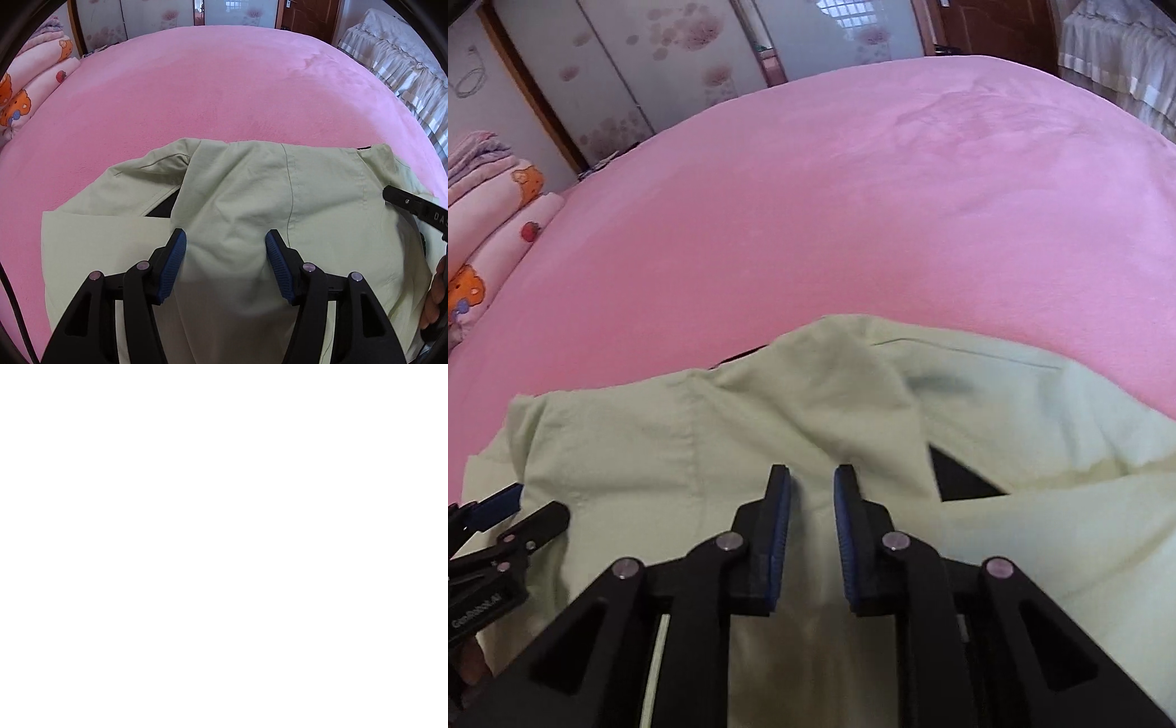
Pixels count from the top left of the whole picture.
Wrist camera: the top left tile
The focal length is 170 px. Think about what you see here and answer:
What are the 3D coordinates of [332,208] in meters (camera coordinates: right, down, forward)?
(0.089, 0.015, 0.118)

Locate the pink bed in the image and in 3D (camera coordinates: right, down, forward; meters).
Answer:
(196, 92), at (-0.038, -0.141, 0.220)

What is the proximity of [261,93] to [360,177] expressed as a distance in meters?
0.17

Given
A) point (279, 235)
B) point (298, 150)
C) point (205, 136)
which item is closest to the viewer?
point (279, 235)

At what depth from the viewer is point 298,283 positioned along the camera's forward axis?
63 mm

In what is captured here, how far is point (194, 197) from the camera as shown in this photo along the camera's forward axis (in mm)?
113

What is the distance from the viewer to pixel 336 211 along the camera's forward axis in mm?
117

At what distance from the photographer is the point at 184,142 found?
0.13 metres

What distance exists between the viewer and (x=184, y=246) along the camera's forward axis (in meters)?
0.10

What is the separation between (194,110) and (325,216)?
0.611 feet

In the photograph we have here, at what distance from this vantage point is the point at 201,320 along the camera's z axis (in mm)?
88

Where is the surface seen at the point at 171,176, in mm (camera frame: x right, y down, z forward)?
(-41, -10, 133)

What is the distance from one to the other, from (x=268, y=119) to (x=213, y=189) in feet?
0.40

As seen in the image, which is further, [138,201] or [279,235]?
[138,201]

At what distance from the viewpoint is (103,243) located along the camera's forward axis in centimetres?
11.1

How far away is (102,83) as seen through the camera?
11.58 inches

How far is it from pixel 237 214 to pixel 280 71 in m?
0.32
